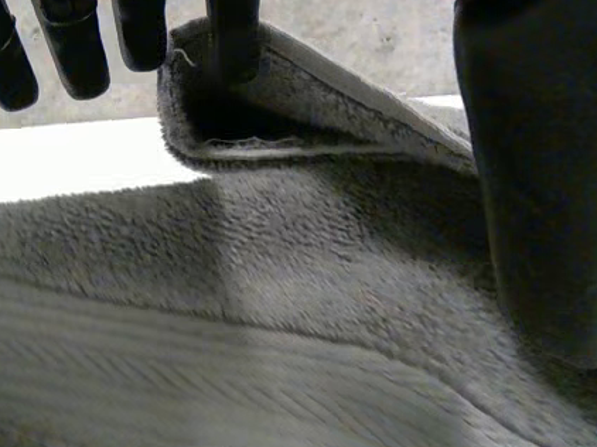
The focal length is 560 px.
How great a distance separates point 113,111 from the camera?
2.046ft

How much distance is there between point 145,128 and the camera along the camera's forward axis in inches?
23.52

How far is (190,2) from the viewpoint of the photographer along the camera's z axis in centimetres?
61.8

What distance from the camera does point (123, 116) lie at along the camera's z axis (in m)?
0.630

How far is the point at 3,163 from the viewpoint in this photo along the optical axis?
19.16 inches

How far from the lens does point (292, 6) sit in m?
0.665
